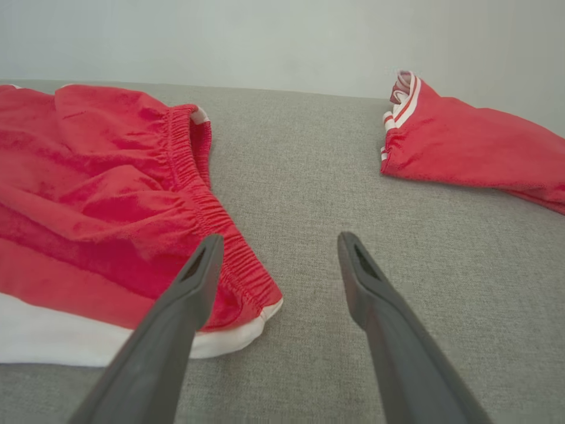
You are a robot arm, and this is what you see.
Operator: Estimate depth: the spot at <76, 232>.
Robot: 6.3 inches
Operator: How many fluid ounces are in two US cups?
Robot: 16 fluid ounces
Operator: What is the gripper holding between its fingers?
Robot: Nothing; it is open and empty.
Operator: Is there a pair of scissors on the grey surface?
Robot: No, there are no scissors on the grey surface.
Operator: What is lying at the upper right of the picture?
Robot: It is a piece of red fabric with white stripes along one edge, probably clothing.
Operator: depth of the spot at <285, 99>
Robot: 15.2 inches
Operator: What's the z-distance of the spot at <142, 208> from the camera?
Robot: 6.8 inches
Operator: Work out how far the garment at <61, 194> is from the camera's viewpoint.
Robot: 7.8 inches
